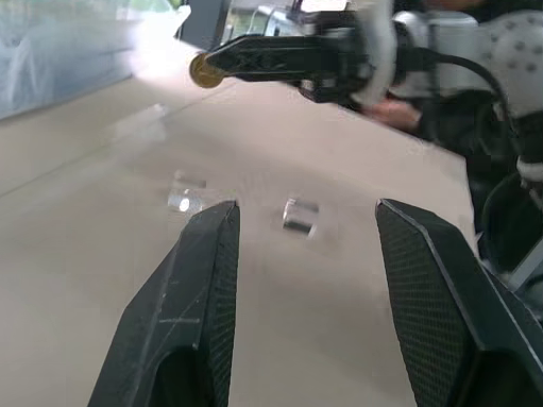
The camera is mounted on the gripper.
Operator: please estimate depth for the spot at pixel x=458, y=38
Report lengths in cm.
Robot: Roughly 26.8 centimeters.
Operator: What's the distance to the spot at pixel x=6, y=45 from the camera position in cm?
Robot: Roughly 32.1 centimeters.
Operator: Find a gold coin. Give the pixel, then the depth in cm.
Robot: x=204, y=69, 26.1 centimeters
